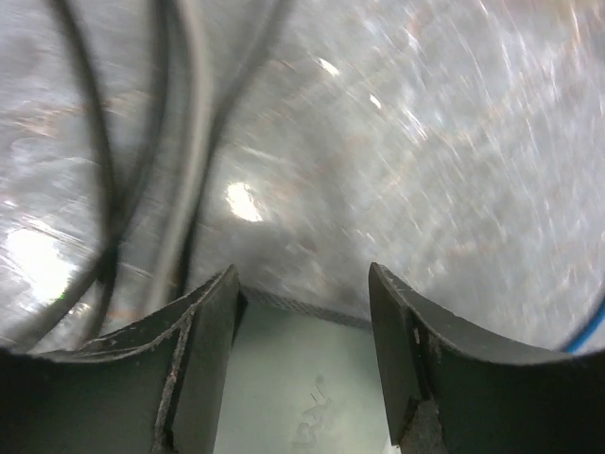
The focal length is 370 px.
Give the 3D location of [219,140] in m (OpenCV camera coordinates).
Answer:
(-0.036, -0.036, 0.151)

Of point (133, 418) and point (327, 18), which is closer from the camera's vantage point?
point (133, 418)

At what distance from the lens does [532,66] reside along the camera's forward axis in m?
0.225

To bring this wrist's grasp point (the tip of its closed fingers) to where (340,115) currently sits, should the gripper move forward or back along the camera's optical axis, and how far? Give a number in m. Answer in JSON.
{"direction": "forward", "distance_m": 0.024}

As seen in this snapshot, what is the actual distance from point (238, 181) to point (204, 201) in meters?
0.017

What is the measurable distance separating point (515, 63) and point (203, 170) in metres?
0.194

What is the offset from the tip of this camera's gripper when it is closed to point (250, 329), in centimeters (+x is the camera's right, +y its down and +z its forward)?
(-2.2, 2.4, 0.5)

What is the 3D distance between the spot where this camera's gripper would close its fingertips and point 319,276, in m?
0.034

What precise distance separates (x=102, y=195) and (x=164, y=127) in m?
0.034

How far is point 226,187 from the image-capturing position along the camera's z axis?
15.6 centimetres

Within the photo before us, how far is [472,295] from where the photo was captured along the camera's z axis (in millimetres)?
233

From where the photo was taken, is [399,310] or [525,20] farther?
[525,20]

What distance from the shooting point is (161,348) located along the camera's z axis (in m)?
0.072

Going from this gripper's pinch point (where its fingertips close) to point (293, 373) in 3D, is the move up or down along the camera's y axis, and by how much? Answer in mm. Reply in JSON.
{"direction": "down", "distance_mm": 43}

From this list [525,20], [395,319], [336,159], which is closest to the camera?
[395,319]

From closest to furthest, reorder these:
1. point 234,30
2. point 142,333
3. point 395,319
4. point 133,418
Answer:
point 133,418, point 142,333, point 395,319, point 234,30

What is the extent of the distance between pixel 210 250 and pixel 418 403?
0.103m

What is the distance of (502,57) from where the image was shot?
0.213 meters

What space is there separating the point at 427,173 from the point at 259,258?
0.103m

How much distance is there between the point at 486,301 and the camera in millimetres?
240

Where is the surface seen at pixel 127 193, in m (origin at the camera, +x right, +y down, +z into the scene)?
(-0.068, -0.013, 0.140)

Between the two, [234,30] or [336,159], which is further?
[336,159]

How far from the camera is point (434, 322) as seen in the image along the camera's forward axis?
8.8 centimetres

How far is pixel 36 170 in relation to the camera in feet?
0.415

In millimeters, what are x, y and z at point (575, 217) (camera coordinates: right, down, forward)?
(196, -8, 269)

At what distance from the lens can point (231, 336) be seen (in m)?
0.132

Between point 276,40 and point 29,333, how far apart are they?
14.8cm
